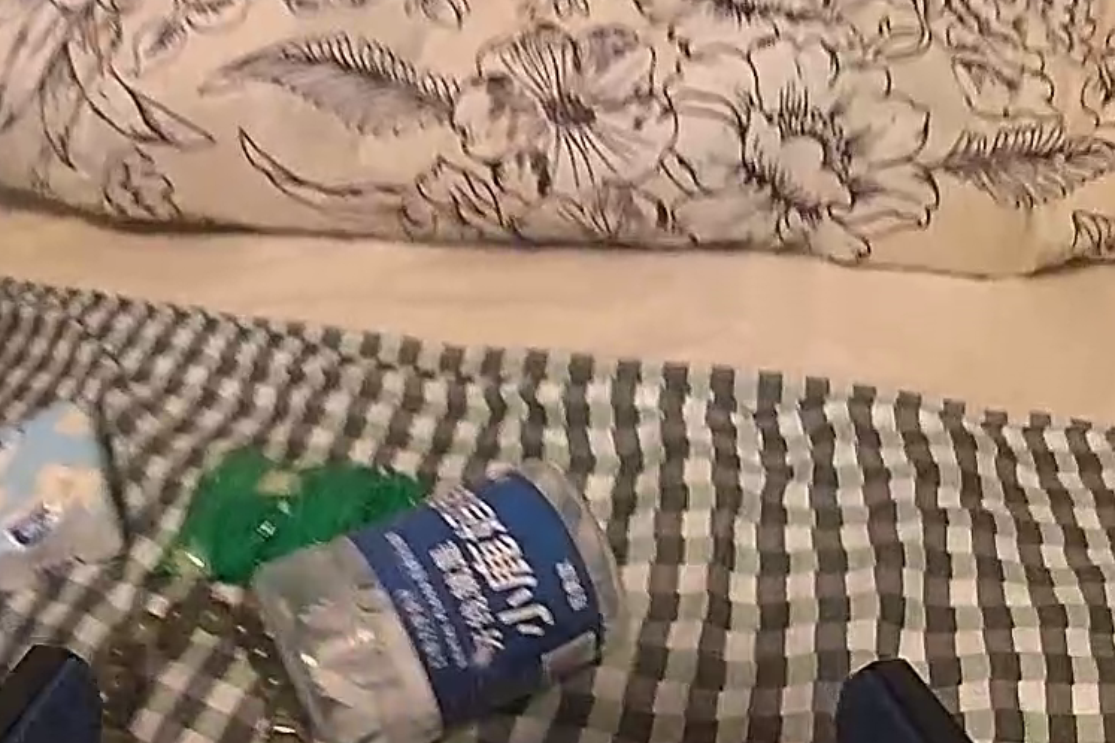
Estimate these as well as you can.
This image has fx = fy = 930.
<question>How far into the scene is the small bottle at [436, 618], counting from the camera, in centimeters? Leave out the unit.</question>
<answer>22.4</answer>
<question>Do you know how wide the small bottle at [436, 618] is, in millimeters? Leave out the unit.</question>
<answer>57</answer>
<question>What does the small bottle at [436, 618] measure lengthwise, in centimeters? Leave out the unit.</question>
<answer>8.9</answer>
